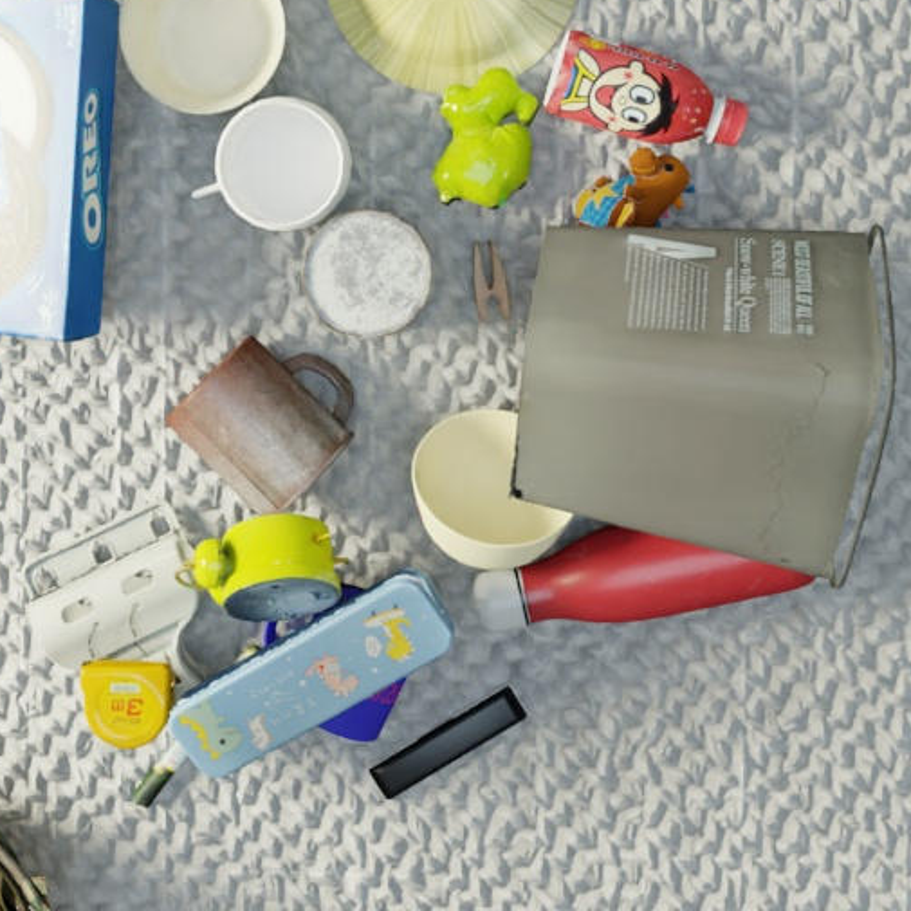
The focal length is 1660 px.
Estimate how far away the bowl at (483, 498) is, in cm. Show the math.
Edge pixels: (443, 418), (523, 565)
True size ≈ 11.8 cm
Size in pixels = sqrt((523 - 443)^2 + (565 - 418)^2) = 167 px
Distance = focal length * true size / size in pixels = 1660 * 11.8 / 167 = 117.3 cm
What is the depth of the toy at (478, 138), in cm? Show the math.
Edge pixels: (490, 69), (490, 209)
True size ≈ 10.0 cm
Size in pixels = 209 - 69 = 140 px
Distance = focal length * true size / size in pixels = 1660 * 10.0 / 140 = 118.6 cm
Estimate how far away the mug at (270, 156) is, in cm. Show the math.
Edge pixels: (219, 136), (344, 194)
True size ≈ 9.7 cm
Size in pixels = sqrt((344 - 219)^2 + (194 - 136)^2) = 138 px
Distance = focal length * true size / size in pixels = 1660 * 9.7 / 138 = 116.7 cm
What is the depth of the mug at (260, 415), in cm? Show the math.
Edge pixels: (222, 479), (336, 365)
True size ≈ 11.5 cm
Size in pixels = sqrt((336 - 222)^2 + (479 - 365)^2) = 161 px
Distance = focal length * true size / size in pixels = 1660 * 11.5 / 161 = 118.6 cm
